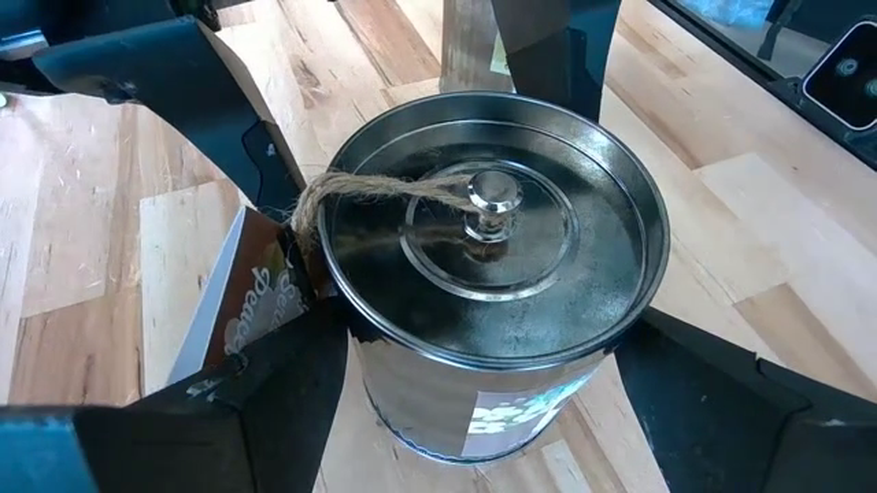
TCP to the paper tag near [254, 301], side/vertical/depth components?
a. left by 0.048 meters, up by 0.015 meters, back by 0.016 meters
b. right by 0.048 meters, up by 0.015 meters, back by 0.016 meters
a
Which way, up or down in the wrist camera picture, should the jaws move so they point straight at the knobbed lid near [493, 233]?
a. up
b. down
a
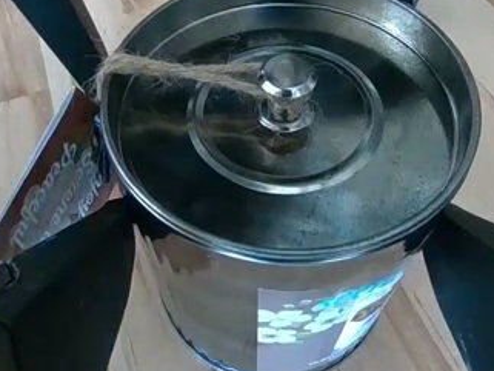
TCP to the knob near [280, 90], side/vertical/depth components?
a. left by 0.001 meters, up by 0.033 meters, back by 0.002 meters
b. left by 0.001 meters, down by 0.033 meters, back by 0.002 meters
a
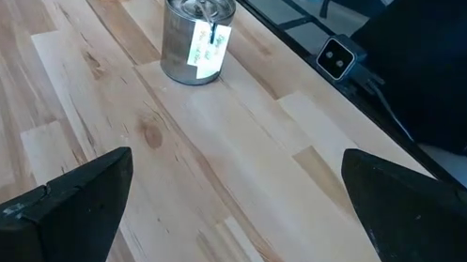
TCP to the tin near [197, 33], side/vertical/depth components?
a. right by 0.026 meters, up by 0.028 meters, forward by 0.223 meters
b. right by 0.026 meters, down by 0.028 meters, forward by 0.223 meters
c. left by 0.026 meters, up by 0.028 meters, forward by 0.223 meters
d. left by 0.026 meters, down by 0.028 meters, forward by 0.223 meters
c
